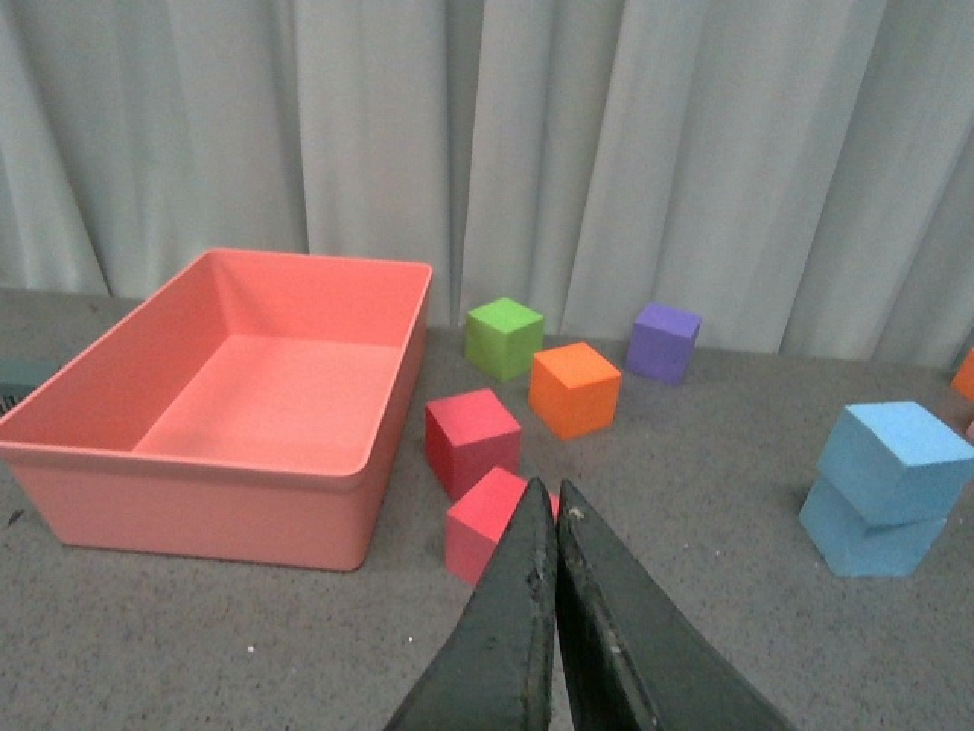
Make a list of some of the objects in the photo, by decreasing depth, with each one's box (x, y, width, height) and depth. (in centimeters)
1. orange cube: [951, 349, 23, 52]; 68.3 cm
2. purple cube: [627, 303, 75, 82]; 64.0 cm
3. green cube: [464, 298, 81, 83]; 62.0 cm
4. pink plastic bin: [0, 250, 432, 320]; 58.1 cm
5. orange cube: [528, 343, 93, 97]; 53.7 cm
6. red cube: [426, 388, 96, 113]; 46.7 cm
7. light blue cube: [799, 478, 148, 99]; 43.0 cm
8. red cube: [444, 468, 84, 118]; 39.3 cm
9. light blue cube: [819, 402, 155, 125]; 37.9 cm

